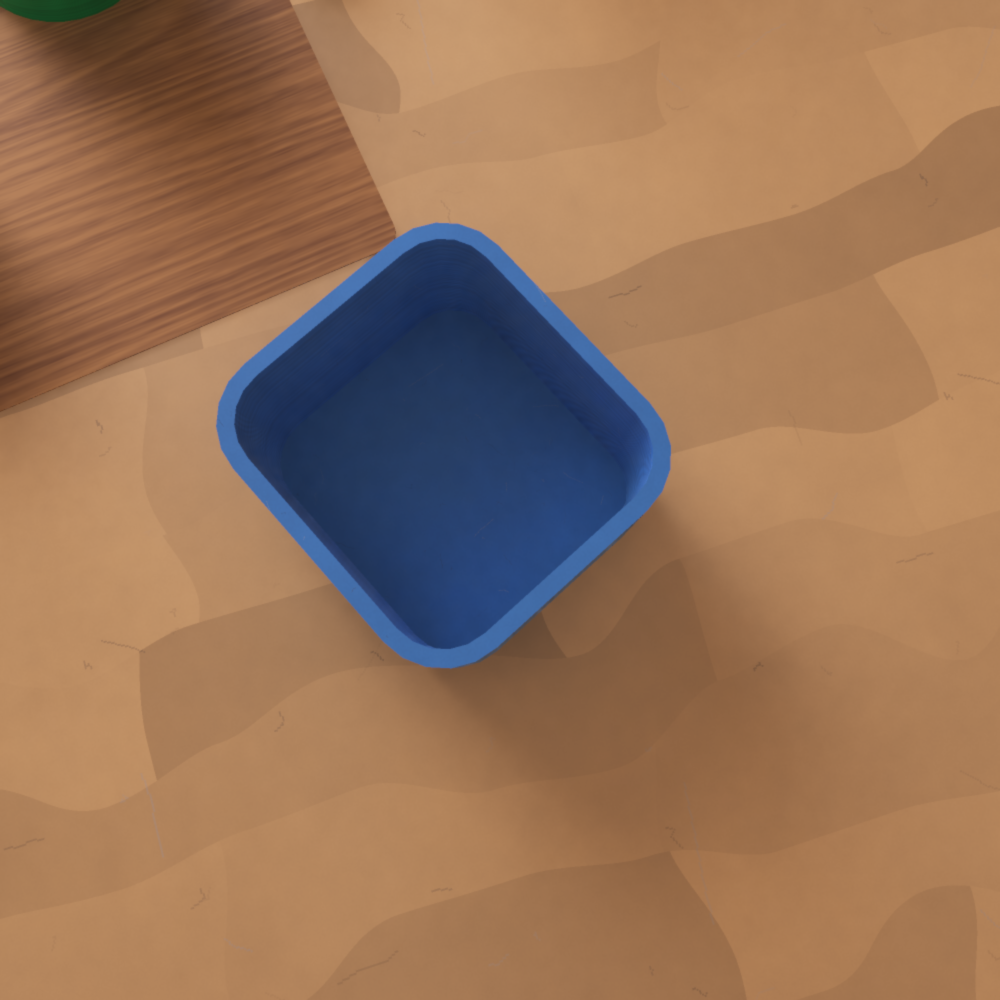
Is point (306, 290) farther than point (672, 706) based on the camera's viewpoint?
Yes

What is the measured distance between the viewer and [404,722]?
0.381 m

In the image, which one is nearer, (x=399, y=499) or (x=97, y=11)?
(x=399, y=499)

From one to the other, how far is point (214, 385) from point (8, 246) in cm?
11.5

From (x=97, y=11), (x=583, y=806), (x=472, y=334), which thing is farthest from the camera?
(x=97, y=11)

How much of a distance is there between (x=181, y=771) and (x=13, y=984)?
10.1 cm

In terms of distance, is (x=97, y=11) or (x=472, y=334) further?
(x=97, y=11)

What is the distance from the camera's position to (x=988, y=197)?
42.0cm

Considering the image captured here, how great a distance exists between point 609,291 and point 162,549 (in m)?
0.223

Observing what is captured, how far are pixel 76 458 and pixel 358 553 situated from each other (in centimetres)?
12.9

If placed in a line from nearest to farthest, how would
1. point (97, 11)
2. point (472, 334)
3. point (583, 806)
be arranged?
1. point (583, 806)
2. point (472, 334)
3. point (97, 11)

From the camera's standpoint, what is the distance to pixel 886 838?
0.373m

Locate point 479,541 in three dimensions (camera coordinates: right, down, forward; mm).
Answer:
(-9, 17, 390)

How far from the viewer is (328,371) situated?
1.233 ft

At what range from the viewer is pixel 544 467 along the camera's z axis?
1.299ft

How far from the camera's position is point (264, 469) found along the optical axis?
35.2 cm

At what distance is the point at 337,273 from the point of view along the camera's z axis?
0.414 m

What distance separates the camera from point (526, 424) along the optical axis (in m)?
0.399

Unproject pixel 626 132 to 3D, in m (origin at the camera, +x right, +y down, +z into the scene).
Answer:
(0.058, -0.168, 0.426)

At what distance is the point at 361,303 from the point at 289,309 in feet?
0.255

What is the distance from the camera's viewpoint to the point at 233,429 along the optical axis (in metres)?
0.327

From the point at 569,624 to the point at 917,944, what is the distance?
18.4 centimetres

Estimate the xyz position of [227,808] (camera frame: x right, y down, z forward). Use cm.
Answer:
(-11.0, 12.4, 37.5)
